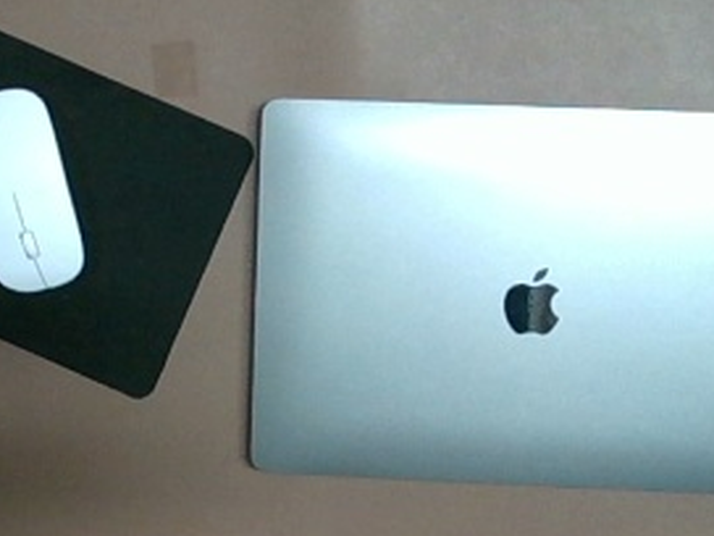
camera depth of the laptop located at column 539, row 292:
57.7 centimeters.
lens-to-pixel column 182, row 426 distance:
57.8 centimeters.
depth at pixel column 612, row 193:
57.4 centimeters.
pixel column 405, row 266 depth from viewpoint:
57.1 centimeters.
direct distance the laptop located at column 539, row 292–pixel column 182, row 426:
21.5 centimeters.
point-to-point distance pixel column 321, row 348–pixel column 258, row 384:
4.1 centimeters.
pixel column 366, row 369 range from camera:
57.6 centimeters.
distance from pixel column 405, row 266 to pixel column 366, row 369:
6.1 centimeters.
